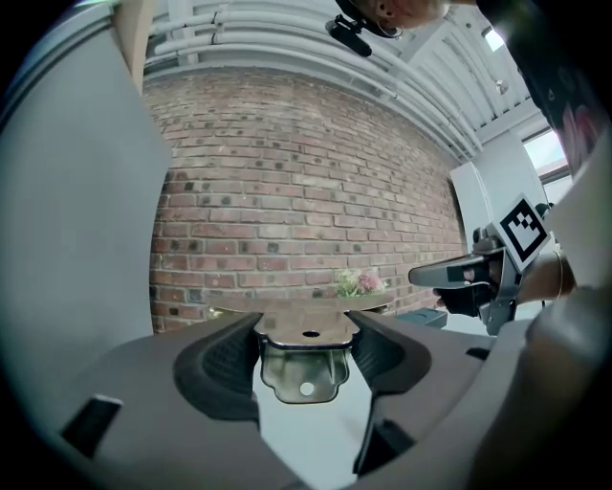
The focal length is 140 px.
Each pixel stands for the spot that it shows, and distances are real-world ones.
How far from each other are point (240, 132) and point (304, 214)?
0.52 m

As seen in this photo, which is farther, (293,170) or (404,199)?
(404,199)

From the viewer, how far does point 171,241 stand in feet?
1.41

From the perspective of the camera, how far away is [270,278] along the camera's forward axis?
1.708ft

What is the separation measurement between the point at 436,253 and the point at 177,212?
154.4 cm

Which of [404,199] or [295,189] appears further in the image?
[404,199]

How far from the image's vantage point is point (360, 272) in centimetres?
63.7

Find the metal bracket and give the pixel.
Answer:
(304, 369)

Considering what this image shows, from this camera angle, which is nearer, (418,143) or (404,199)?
(404,199)

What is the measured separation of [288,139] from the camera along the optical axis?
633 millimetres

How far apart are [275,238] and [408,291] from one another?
79.6 cm

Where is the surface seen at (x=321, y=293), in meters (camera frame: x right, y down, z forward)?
(0.067, 0.204, 0.570)

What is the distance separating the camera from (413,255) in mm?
770

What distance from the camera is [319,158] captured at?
66.6 centimetres

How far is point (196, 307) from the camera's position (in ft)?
1.40

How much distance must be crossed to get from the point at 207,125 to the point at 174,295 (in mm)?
788

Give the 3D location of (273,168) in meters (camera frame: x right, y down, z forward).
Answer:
(-0.142, -0.326, 0.586)

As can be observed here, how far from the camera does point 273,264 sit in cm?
53.1
